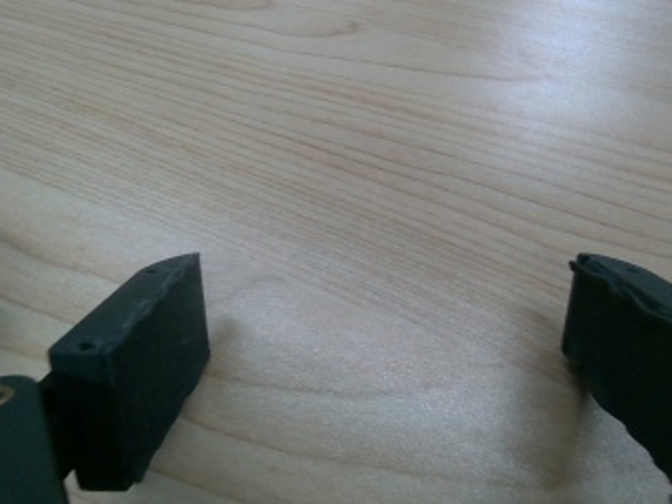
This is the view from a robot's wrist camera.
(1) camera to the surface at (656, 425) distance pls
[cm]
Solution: Roughly 6.7 cm
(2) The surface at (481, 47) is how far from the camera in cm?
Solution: Roughly 14.9 cm
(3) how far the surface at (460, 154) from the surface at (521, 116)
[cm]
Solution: Roughly 2.5 cm
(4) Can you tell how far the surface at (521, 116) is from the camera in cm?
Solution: Roughly 13.4 cm
